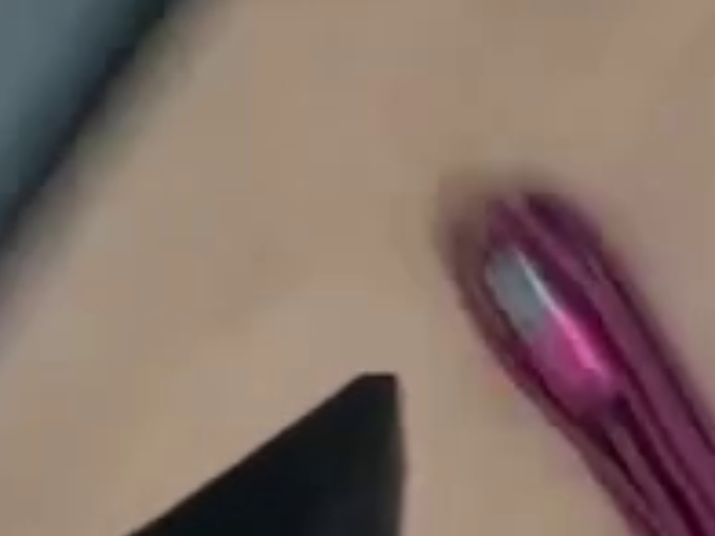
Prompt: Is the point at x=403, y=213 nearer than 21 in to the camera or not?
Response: Yes.

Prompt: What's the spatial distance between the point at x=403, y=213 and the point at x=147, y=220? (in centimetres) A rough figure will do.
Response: Estimated: 6 cm.

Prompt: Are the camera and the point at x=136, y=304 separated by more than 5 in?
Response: Yes.

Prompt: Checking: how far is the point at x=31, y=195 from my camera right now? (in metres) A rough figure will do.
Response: Somewhere near 0.29 m.

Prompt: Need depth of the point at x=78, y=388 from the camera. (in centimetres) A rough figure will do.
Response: Maybe 27 cm.

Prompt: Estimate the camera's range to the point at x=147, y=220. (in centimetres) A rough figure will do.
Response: Approximately 27 cm.

